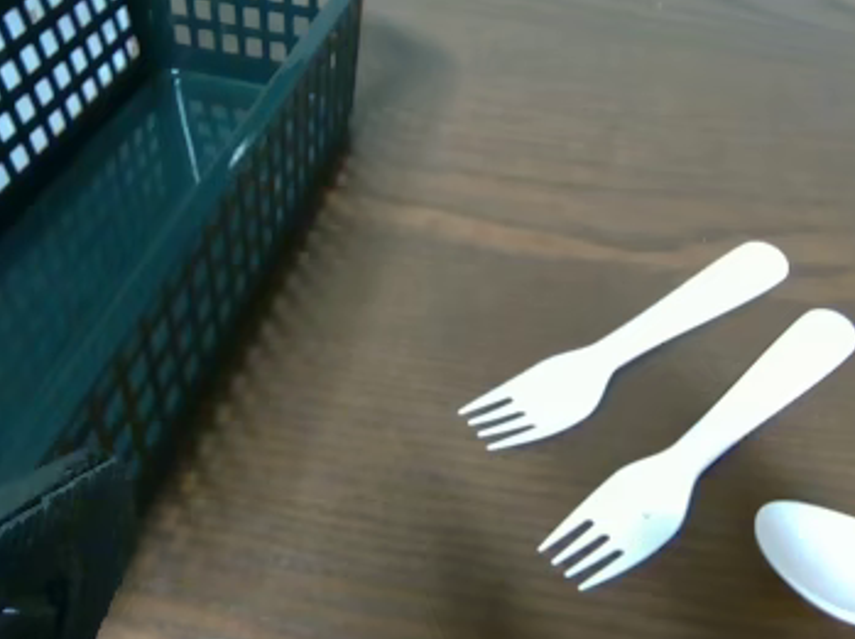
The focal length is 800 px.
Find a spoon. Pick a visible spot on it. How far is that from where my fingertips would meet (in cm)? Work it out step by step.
Where the fingertips would meet: at (495, 523), depth ≈ 9.5 cm
Spoon: at (812, 539), depth ≈ 24.6 cm
Ahead = object depth - fingertip depth = 24.6 - 9.5 = 15.1 cm
Right of the fingertips ≈ 9.8 cm
Down from the fingertips ≈ 6.1 cm
Total distance = sqrt(ahead^2 + right^2 + down^2) = sqrt(15.1^2 + 9.8^2 + 6.1^2) = 19.0 cm
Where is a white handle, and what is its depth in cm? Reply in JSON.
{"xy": [745, 272], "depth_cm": 32.8}
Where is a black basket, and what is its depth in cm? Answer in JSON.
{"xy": [18, 209], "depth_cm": 30.7}
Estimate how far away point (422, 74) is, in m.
0.412
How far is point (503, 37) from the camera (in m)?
0.446
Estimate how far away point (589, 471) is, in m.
0.257
